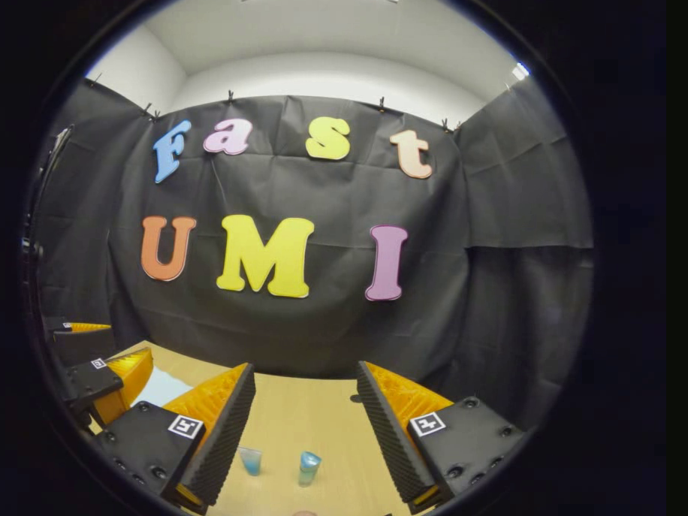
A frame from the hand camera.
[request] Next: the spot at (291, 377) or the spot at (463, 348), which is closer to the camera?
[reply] The spot at (291, 377).
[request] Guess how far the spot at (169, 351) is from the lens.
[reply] 759 millimeters.
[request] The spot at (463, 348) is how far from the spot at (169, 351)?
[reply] 1368 millimeters.
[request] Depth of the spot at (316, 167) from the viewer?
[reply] 879 millimeters.
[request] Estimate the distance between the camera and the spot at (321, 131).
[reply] 897 millimeters.
